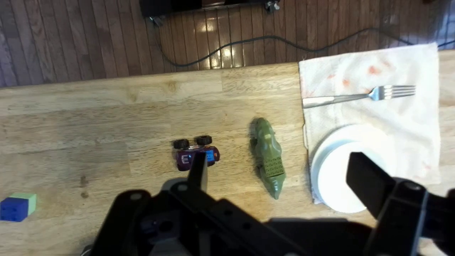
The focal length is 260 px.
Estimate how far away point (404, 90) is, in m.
0.490
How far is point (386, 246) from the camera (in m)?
0.073
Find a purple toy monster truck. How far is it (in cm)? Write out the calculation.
Location: (187, 150)
Endpoints: (175, 156), (216, 148)
Span in pixels = √((216 − 175)² + (156 − 148)²) = 42 px
Real span ≈ 7.0 cm
Depth = focal length × real span ÷ span in pixels = 260 × 7.0 ÷ 42 = 43.3 cm
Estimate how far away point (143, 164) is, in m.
0.473
